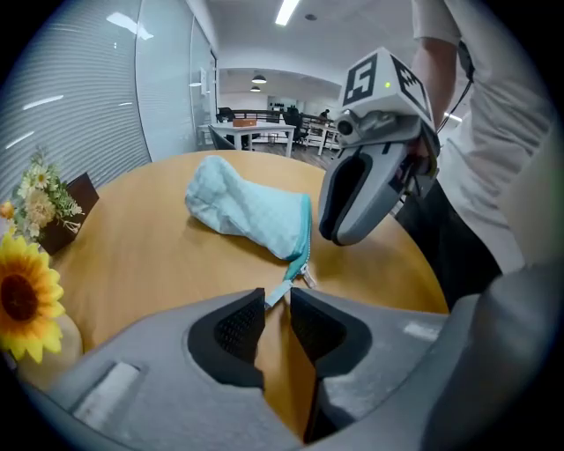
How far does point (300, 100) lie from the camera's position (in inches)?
155.23

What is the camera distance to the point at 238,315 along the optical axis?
0.072 metres

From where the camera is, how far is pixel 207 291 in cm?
11.5

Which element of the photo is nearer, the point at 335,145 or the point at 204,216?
the point at 204,216

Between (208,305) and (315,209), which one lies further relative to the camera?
(315,209)

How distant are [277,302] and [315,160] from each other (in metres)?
3.369

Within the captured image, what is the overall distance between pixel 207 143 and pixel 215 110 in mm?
1280

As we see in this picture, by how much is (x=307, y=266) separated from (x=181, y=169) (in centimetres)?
43.2

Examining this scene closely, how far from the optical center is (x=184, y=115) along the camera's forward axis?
1.099 m

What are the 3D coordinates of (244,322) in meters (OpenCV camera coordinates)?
(-0.023, 0.068, 0.077)

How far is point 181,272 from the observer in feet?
0.405

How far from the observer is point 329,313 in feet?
0.219

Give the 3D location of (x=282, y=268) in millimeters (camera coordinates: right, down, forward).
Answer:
(4, 49, 143)

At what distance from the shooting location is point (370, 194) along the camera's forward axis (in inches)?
3.68

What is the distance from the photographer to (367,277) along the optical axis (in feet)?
0.453

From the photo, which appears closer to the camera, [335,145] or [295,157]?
[295,157]

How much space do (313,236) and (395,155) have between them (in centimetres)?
13.3

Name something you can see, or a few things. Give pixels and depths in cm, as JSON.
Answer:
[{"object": "pouch", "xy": [256, 211], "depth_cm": 15.8}]
